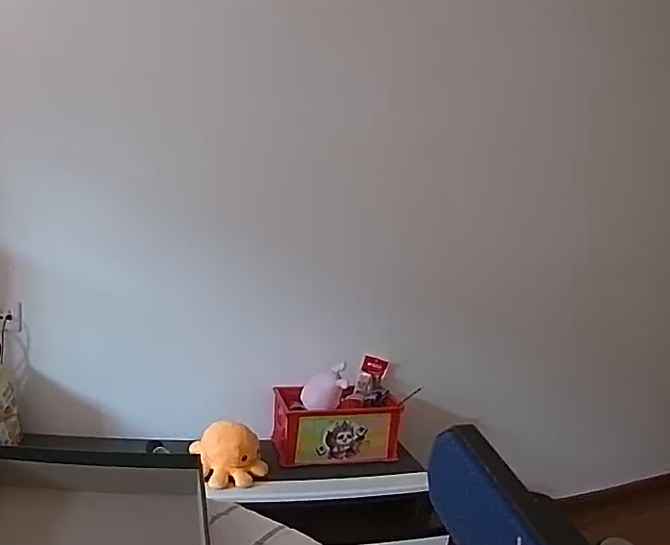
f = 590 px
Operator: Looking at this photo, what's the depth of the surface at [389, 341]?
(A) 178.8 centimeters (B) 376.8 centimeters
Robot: (A)
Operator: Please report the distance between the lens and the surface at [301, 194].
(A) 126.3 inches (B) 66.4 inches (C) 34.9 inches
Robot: (B)
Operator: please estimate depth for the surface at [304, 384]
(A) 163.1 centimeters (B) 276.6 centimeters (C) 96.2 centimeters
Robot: (A)
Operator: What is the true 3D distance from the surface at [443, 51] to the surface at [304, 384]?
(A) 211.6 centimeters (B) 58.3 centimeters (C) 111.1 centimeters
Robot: (C)
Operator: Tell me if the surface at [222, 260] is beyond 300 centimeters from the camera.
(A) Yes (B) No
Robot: (B)
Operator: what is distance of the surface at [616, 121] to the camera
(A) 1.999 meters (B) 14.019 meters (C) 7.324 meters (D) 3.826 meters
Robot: (A)
